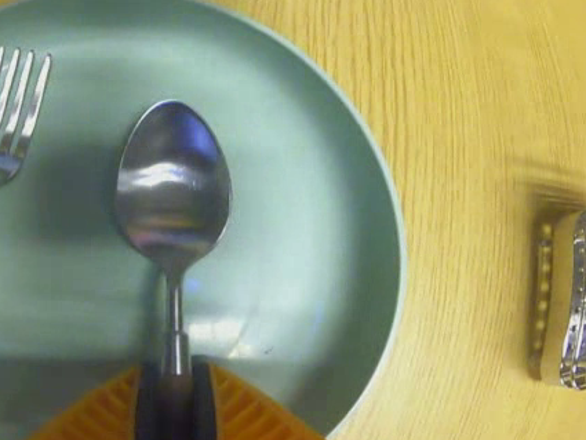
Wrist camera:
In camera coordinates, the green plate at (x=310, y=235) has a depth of 16.7cm.
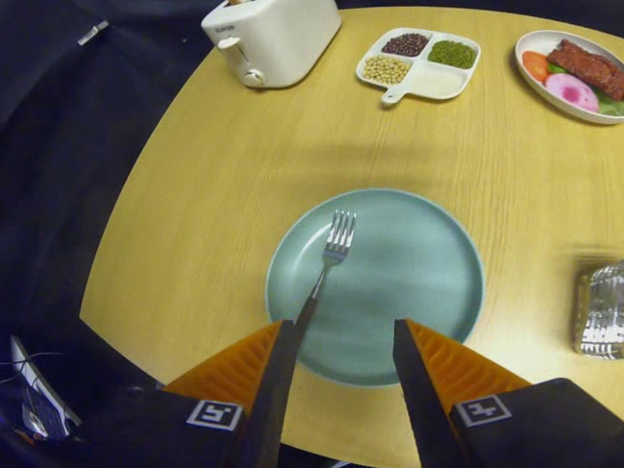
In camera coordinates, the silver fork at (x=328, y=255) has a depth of 31.9cm.
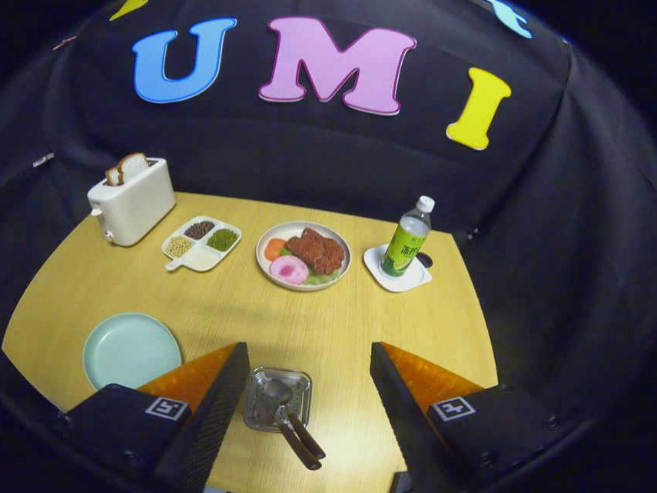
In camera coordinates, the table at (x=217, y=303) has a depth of 42.8cm.
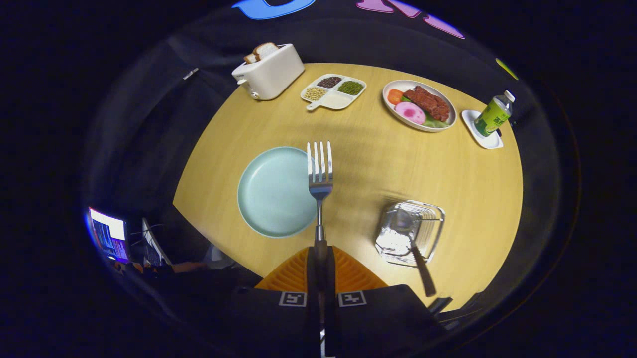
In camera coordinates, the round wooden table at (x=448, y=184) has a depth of 27.1cm.
